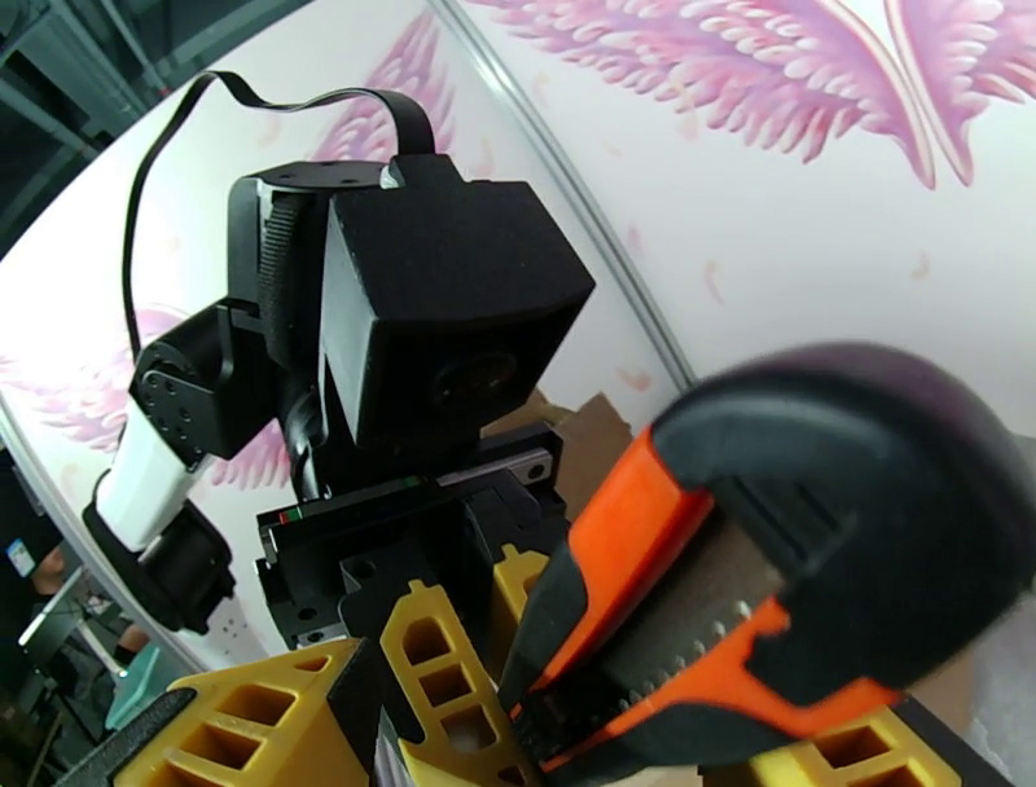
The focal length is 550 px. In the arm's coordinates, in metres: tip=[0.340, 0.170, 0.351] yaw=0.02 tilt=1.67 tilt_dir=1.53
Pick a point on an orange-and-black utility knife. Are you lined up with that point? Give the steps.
Orange-and-black utility knife: at (817, 526)
Where the gripper would land if lowered vertically: (545, 665)
Error right in the picture ≈ 0.045 m
Error up in the picture ≈ -0.035 m (measured in the arm's xy plane; from this camera angle, the point appears above the landing spot)
Picture right, in the arm's axes = (cos(yaw), sin(yaw)) = (cos(0.02), sin(0.02)) = (1.000, 0.020)
Picture up, in the arm's axes = (-sin(yaw), cos(yaw)) = (-0.020, 1.000)
Move = error right × picture right + error up × picture up = 0.045 × (1.000, 0.020) + (-0.035) × (-0.020, 1.000) = (0.046, -0.034) m
Goal = tip + move = (0.340, 0.170) + (0.046, -0.034) = (0.386, 0.136) m
Distance to move = √(0.046² + (-0.034)²) = 0.057 m
Lined up (within 0.02 m)? 0.057 ≥ 0.02, so no
